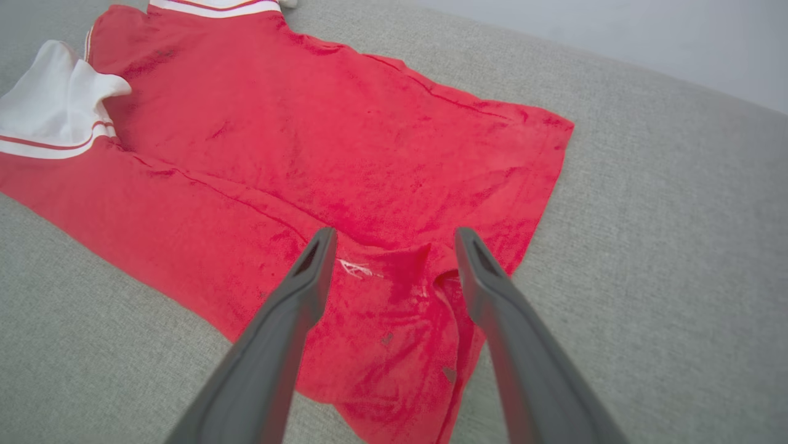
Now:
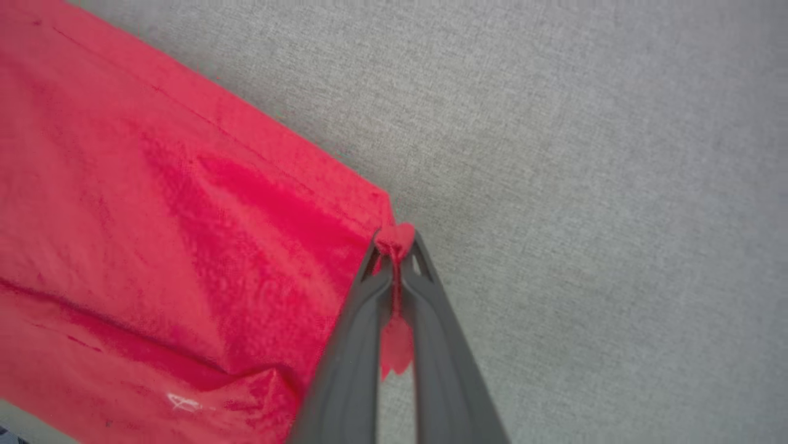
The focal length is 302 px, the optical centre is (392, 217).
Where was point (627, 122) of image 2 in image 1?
[680, 196]
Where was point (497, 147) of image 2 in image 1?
[585, 210]
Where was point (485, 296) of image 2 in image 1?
[601, 336]
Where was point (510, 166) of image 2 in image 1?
[598, 224]
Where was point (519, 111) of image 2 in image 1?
[596, 186]
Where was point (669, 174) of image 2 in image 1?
[727, 235]
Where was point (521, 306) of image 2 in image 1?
[636, 347]
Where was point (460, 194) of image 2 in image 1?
[562, 244]
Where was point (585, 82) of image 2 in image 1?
[640, 169]
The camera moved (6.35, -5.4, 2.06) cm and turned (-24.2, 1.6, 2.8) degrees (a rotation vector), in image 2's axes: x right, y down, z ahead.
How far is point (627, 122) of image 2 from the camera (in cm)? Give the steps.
In image 1: (680, 196)
Lens distortion: too large to triangulate
Depth ≈ 15.8 cm
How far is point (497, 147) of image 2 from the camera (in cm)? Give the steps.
In image 1: (585, 210)
Lens distortion: small
Corrected for the turn = (585, 210) rotated by (24.2, -1.6, -2.8) degrees = (590, 63)
Disparity in x = 590 - 497 = 93 px
Pixels from centre = 590 - 392 = 198 px
Depth = (focal length × move right - pixels from centre × move ahead) / disparity = (302 × 6.35 - 198 × 2.06) / 93 = (1917.7 - 407.88) / 93 = 1509.82 / 93 = 16.2 cm
